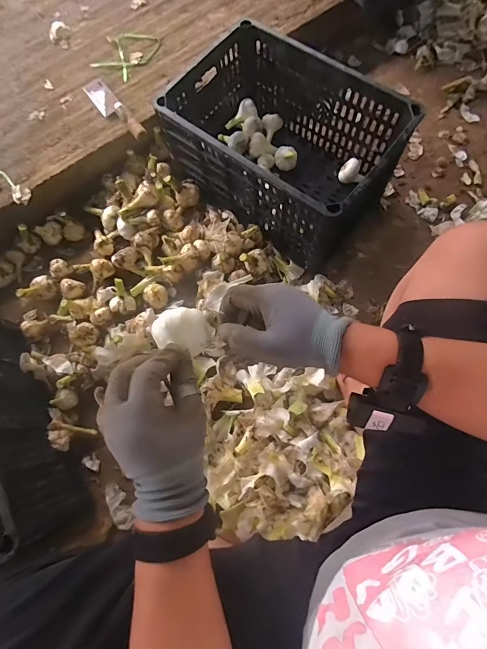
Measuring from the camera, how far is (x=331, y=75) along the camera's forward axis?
2.304 ft

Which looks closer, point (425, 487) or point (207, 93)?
point (425, 487)

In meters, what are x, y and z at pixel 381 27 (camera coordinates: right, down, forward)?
(0.403, -0.866, 1.005)

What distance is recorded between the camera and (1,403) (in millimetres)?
633

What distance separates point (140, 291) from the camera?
0.82 metres

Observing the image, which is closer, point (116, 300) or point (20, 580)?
point (20, 580)

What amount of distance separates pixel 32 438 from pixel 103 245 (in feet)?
1.46

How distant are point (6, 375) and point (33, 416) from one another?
101 millimetres

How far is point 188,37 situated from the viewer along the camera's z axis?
89.5cm

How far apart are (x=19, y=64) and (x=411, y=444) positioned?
1248 mm

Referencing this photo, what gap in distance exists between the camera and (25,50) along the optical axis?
92.6 centimetres

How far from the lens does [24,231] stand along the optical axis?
2.698 ft

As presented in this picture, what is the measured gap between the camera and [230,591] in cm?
35.3

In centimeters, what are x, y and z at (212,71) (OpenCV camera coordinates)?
(-6.8, -55.4, 75.4)

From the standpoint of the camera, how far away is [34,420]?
710 mm

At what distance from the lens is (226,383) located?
742mm

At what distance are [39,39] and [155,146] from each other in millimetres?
467

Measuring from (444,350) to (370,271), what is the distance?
1.790 ft

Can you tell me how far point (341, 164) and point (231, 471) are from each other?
0.75 m

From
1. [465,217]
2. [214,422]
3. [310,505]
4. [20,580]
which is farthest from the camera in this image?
[465,217]

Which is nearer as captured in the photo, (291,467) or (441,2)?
(291,467)

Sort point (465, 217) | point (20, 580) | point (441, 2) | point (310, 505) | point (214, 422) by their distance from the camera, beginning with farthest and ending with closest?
point (441, 2) → point (465, 217) → point (214, 422) → point (310, 505) → point (20, 580)

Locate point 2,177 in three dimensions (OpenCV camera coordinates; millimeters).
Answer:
(-563, -344, 807)
